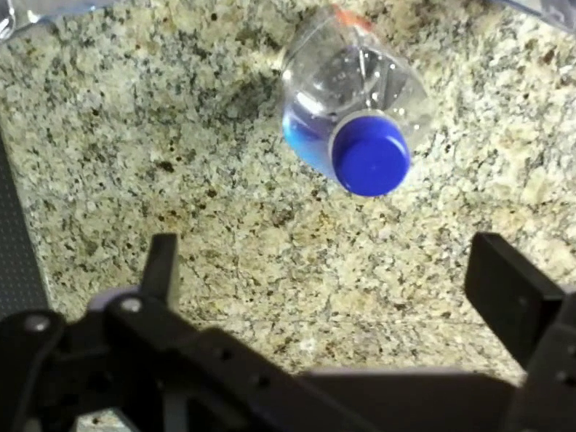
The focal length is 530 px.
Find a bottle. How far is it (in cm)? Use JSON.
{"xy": [355, 102], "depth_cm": 23.5}
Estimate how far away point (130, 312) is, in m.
0.11
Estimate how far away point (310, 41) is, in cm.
32.1
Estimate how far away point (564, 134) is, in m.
0.38
